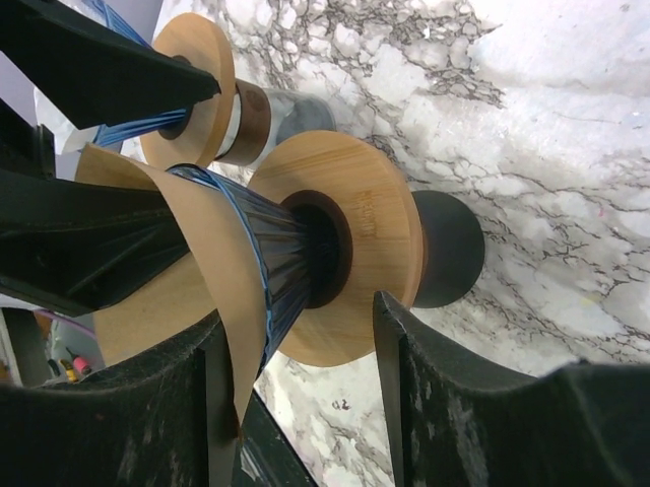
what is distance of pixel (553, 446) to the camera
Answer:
Around 3.6 centimeters.
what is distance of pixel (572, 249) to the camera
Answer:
Around 25.1 centimeters.
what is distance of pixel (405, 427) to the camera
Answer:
Around 8.5 centimeters.
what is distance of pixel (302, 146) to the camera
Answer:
Around 20.7 centimeters.
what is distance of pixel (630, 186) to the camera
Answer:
Around 23.2 centimeters.
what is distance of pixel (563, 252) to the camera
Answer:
Around 25.5 centimeters.
